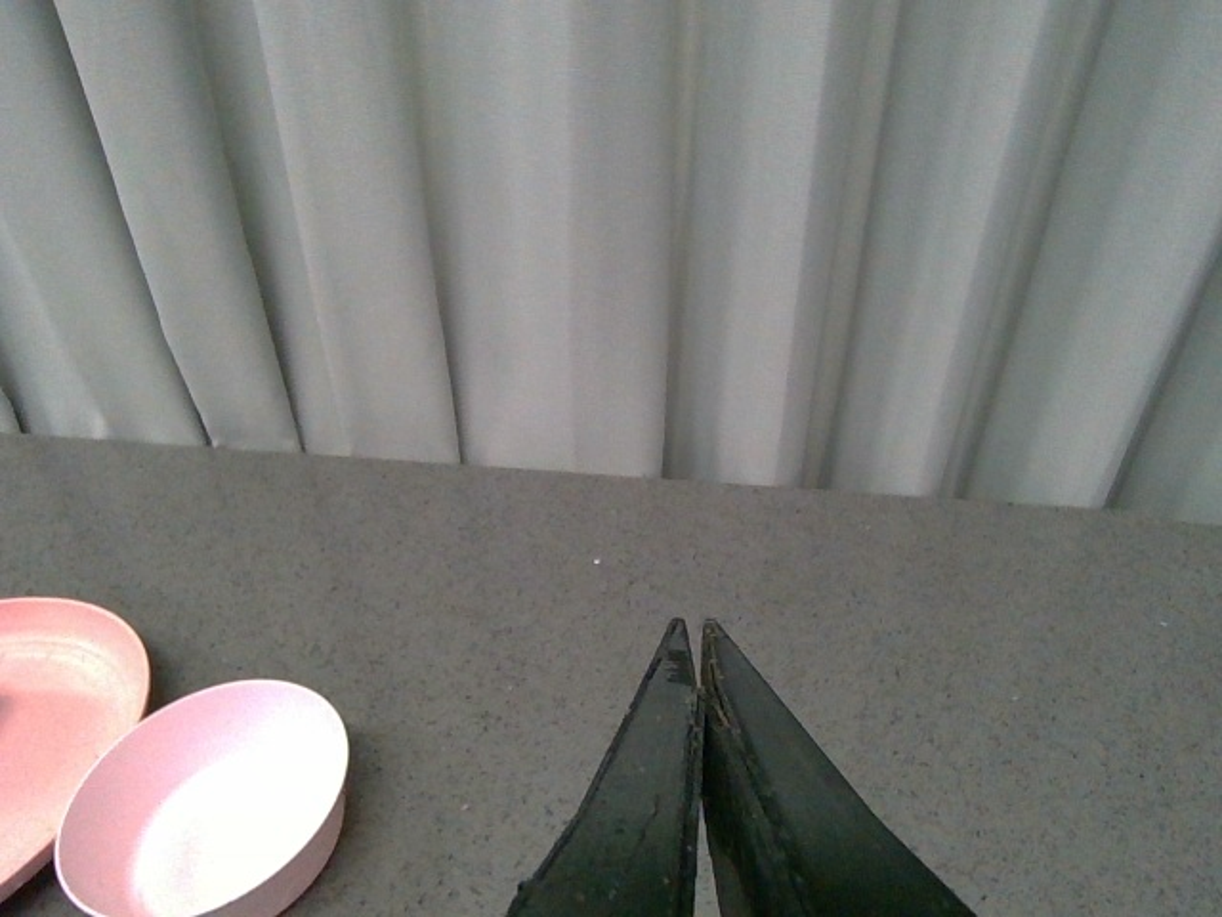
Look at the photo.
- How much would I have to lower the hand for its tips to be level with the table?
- 11.0 inches
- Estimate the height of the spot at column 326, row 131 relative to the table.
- 10.6 inches
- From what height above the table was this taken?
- 13.9 inches
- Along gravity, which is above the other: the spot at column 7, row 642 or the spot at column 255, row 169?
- the spot at column 255, row 169
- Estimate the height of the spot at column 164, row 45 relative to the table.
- 12.5 inches
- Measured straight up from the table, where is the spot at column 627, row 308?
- 5.7 inches
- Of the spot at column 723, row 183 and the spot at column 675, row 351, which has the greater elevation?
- the spot at column 723, row 183
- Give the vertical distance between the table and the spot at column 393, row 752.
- 0.0 inches
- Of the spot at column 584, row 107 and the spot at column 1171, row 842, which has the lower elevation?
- the spot at column 1171, row 842
